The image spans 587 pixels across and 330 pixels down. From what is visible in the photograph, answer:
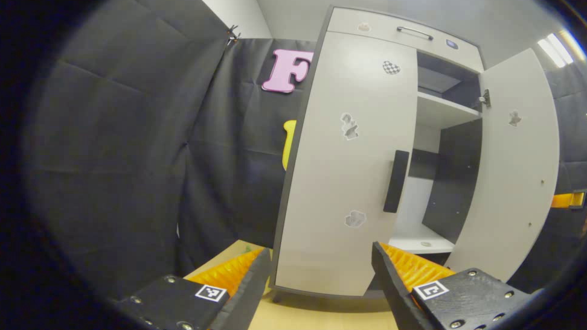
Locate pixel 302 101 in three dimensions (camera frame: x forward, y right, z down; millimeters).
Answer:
(453, 19, -177)

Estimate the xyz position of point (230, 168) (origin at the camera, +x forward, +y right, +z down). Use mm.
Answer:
(1062, -358, 27)

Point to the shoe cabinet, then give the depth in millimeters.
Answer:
[356, 29], 426 millimeters

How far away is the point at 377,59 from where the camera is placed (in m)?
0.41

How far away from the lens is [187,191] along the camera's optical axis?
41.74 inches

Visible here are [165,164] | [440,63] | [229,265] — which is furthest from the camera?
[165,164]

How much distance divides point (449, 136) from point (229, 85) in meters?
1.21

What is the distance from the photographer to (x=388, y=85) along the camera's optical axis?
1.348ft

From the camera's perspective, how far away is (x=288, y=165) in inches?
18.15

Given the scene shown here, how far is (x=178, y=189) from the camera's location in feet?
3.26

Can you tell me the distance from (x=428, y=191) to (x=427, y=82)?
1.710ft

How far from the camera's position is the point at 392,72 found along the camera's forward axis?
40.7cm

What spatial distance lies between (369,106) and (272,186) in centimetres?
75.2

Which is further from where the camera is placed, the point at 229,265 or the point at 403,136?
the point at 403,136

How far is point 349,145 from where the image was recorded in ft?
1.42

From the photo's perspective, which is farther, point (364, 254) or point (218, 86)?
point (218, 86)

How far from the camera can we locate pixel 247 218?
105.9 centimetres

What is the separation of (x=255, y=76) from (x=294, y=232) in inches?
41.57
